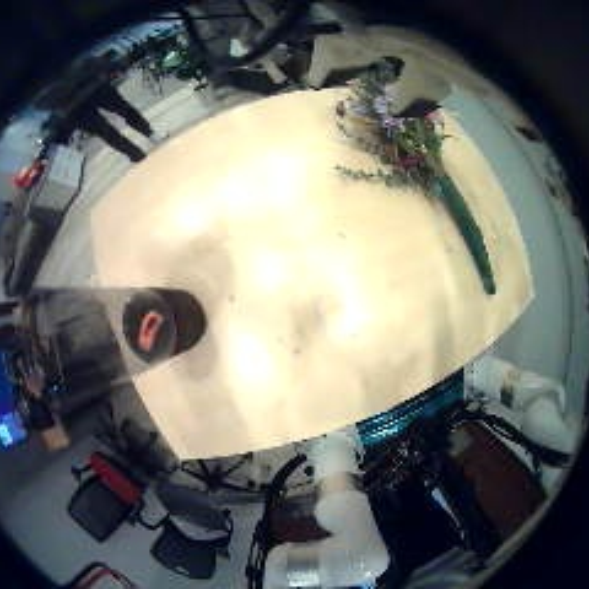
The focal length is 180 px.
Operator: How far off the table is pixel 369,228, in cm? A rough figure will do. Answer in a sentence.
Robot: It's 0 cm up.
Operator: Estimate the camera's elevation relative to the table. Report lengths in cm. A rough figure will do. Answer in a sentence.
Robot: The camera is at 31 cm.
